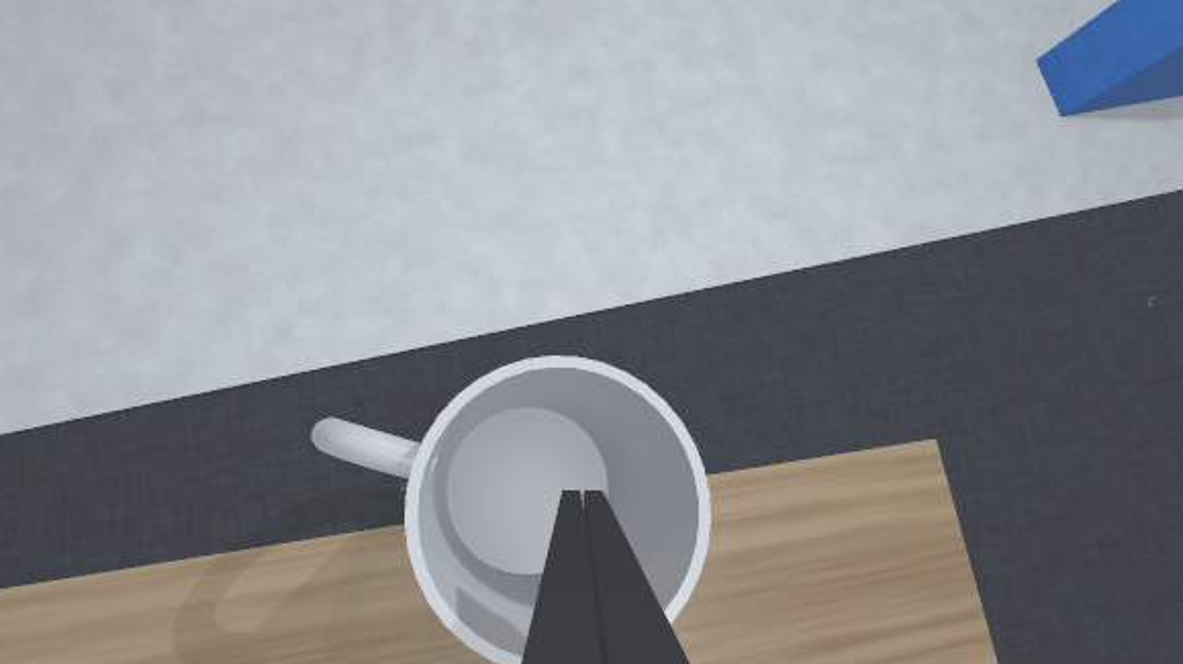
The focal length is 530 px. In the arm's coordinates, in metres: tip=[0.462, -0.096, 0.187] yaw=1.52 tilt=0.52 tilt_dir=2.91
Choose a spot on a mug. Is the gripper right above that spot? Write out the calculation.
Mug: pixel (528, 483)
Spot straight below the gripper: (538, 494)
Error right in the picture ≈ -0.004 m
Error up in the picture ≈ 0.005 m
Picture right, in the arm's axes = (cos(yaw), sin(yaw)) = (cos(1.52), sin(1.52)) = (0.051, 0.999)
Picture up, in the arm's axes = (-sin(yaw), cos(yaw)) = (-0.999, 0.051)
Move = error right × picture right + error up × picture up = -0.004 × (0.051, 0.999) + 0.005 × (-0.999, 0.051) = (-0.005, -0.004) m
Target = tip + move = (0.462, -0.096) + (-0.005, -0.004) = (0.457, -0.100) m
Length of the move = √((-0.005)² + (-0.004)²) = 0.006 m
Lined up (within 0.02 m)? 0.006 < 0.02, so yes
